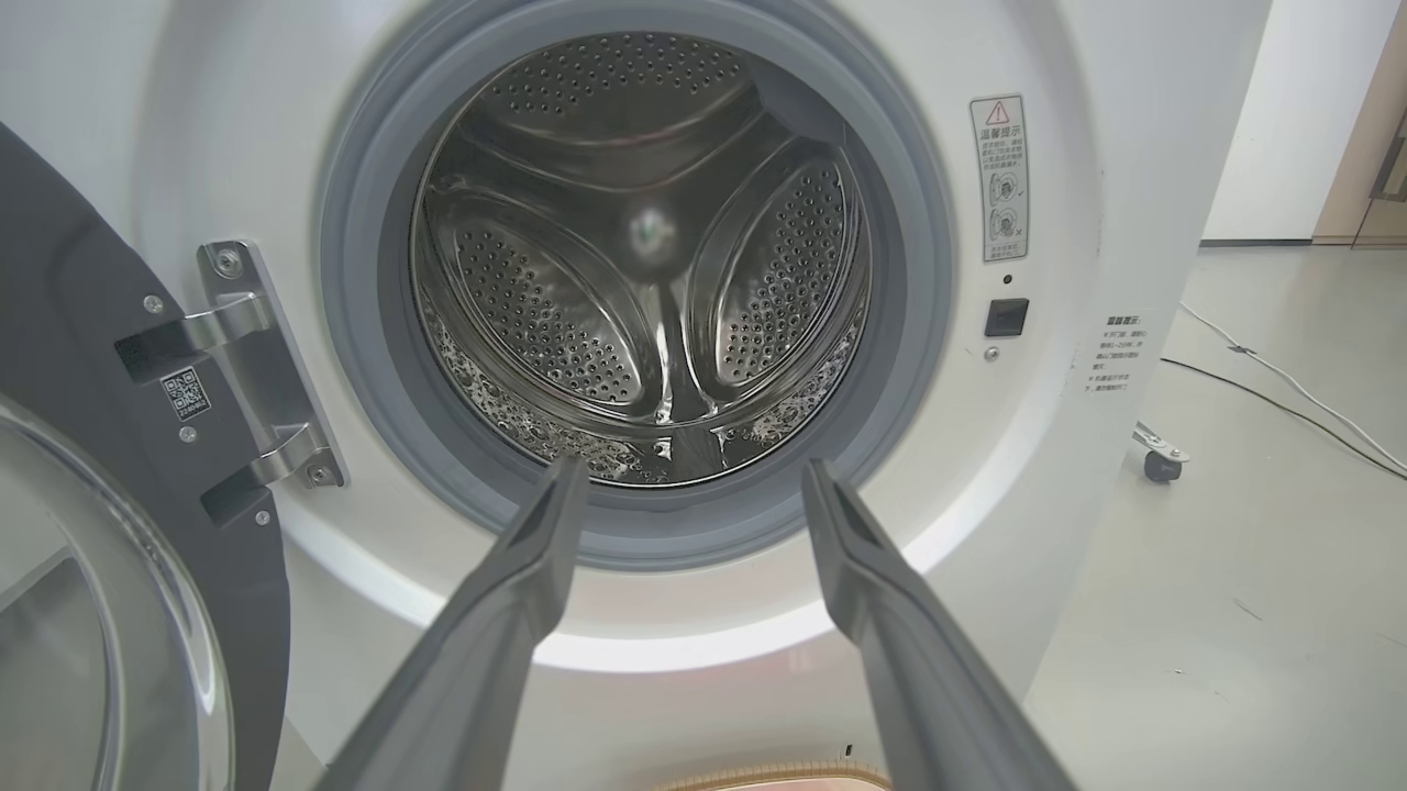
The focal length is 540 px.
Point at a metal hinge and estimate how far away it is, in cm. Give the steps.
Position in the image: (232, 331)
Edges: (201, 246), (289, 474)
Apparent size = √((289 − 201)² + (474 − 246)²) = 244 px
Physical size ≈ 12.2 cm
Depth = focal length × physical size ÷ apparent size = 540 × 12.2 ÷ 244 = 27.0 cm
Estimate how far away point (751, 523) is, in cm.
37.4
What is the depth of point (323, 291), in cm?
27.4
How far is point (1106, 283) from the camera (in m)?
0.280
